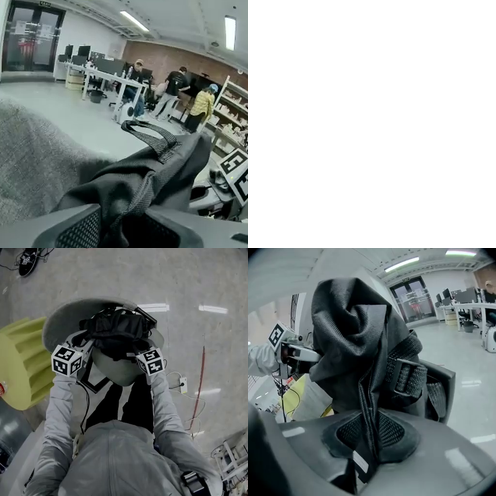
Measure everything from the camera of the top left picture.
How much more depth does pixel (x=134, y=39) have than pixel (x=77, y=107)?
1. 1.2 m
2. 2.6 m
2. 2.6 m
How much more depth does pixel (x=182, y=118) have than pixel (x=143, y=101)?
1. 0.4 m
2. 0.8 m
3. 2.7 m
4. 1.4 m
4. 1.4 m
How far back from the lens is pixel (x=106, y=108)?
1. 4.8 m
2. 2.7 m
2. 2.7 m
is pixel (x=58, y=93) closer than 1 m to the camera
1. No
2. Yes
1. No
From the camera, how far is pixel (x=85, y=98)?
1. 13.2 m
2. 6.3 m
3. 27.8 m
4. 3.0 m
4. 3.0 m
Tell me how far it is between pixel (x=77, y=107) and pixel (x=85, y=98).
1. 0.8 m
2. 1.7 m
1. 0.8 m
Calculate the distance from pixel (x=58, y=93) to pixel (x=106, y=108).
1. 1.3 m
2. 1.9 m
1. 1.3 m
